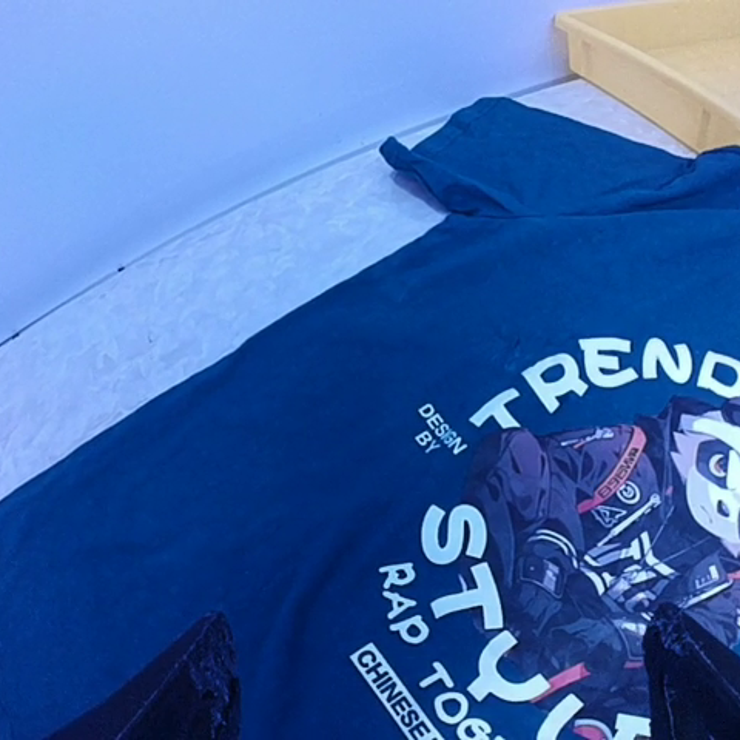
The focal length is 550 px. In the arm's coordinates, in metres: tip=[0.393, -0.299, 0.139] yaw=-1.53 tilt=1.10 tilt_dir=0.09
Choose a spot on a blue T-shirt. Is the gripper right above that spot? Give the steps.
Blue T-shirt: pixel (626, 392)
Where the gripper would land: (471, 682)
Gap right in the image ≈ 0.084 m
Gap up in the image ≈ 0.132 m
Image right, in the arm's axes = (cos(yaw), sin(yaw)) = (cos(-1.53), sin(-1.53)) = (0.041, -0.999)
Image up, in the arm's axes = (-sin(yaw), cos(yaw)) = (0.999, 0.041)
Move = gap right × image right + gap up × image up = 0.084 × (0.041, -0.999) + 0.132 × (0.999, 0.041) = (0.135, -0.079) m
New position = tip + move = (0.393, -0.299) + (0.135, -0.079) = (0.528, -0.378) m
Distance to move = √(0.135² + (-0.079)²) = 0.156 m
Lined up (within 0.02 m)? 0.156 ≥ 0.02, so no
